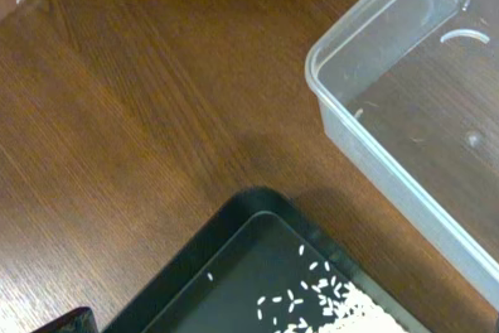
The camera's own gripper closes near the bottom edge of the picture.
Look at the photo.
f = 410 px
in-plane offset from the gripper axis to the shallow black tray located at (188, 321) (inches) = 3.1 left and 5.6 down
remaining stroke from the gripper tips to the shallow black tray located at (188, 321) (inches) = 5.7
